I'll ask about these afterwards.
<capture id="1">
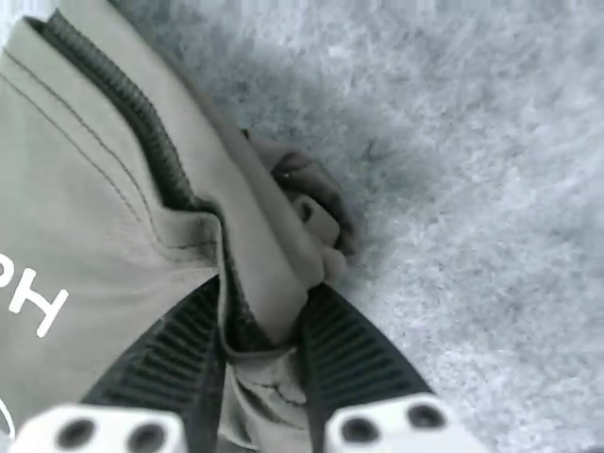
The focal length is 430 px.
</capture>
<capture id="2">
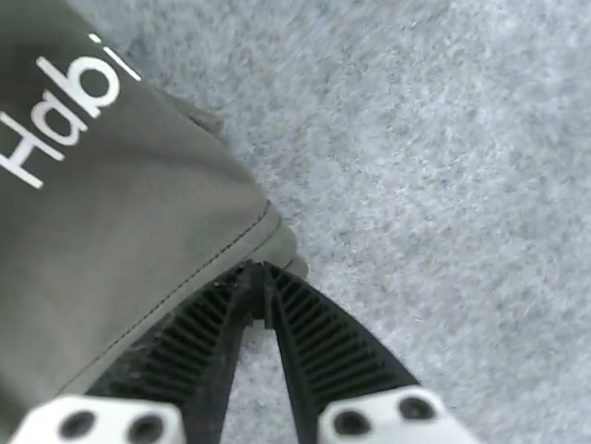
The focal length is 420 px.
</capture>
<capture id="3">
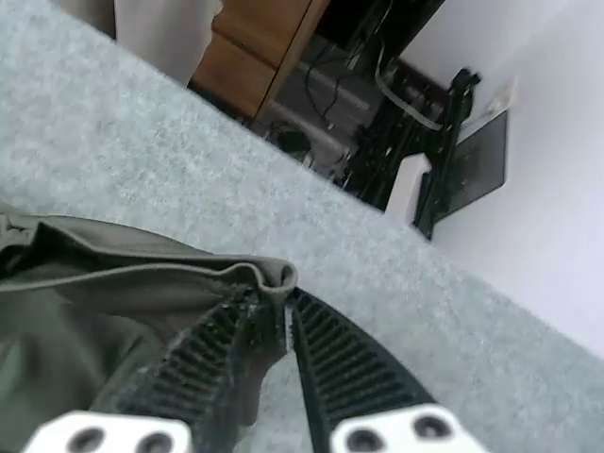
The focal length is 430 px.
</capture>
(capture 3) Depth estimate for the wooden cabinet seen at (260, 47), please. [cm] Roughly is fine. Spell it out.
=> Ninety centimetres
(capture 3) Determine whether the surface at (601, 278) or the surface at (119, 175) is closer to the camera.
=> The surface at (119, 175)
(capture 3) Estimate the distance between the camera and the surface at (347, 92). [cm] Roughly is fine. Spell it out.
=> One hundred thirty-six centimetres
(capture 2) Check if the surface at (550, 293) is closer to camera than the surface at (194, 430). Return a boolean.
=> False
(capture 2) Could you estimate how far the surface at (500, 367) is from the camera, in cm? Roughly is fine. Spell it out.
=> Nineteen centimetres
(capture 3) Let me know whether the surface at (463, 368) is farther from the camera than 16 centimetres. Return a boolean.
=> True
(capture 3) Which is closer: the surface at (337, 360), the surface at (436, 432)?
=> The surface at (436, 432)
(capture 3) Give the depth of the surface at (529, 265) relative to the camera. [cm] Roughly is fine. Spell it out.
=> Seventy centimetres
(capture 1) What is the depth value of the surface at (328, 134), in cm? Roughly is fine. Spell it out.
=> Thirteen centimetres
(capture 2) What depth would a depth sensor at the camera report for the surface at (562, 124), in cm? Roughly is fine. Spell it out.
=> Fifteen centimetres
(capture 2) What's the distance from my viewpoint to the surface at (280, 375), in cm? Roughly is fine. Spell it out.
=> Nineteen centimetres
